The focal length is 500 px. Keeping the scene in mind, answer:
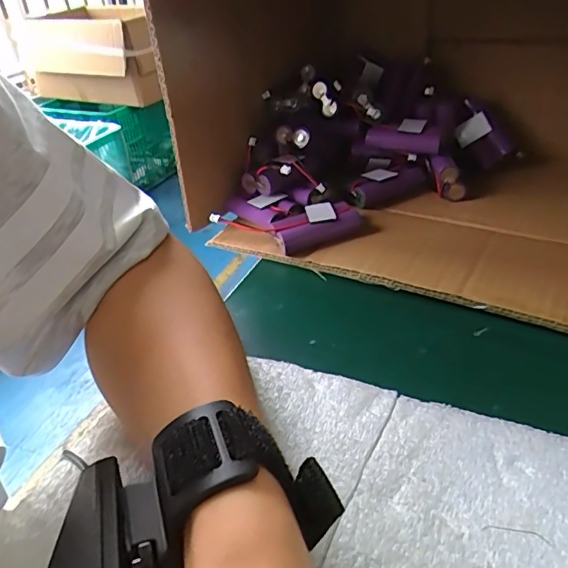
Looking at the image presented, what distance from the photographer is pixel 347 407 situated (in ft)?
0.813

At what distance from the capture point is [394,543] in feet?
0.628

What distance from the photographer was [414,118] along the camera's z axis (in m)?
0.453

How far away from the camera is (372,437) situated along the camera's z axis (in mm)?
232

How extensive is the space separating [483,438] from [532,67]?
46.4 cm

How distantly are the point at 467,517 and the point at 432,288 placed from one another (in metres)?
0.159

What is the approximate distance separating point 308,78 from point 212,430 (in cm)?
39.8

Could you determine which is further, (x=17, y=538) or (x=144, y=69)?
(x=144, y=69)

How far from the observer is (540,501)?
200mm

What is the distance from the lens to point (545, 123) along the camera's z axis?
2.322 feet

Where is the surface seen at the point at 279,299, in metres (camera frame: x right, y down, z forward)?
(-0.003, 0.012, 0.393)

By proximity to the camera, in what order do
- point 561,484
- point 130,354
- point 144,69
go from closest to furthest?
point 561,484 → point 130,354 → point 144,69

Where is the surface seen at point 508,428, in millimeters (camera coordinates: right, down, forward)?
(105, 68, 232)

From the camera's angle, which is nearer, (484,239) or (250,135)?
(484,239)

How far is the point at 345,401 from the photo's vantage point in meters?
0.252

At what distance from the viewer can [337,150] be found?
1.555 ft

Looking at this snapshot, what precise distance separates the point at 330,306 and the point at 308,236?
0.194 ft

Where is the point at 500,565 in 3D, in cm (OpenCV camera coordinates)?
(8.0, 10.3, 18.2)

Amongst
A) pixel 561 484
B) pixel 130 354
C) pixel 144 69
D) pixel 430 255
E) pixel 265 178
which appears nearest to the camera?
pixel 561 484

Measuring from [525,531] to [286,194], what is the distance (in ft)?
1.009

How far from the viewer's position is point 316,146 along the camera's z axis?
0.474 m

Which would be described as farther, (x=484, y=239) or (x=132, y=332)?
(x=484, y=239)
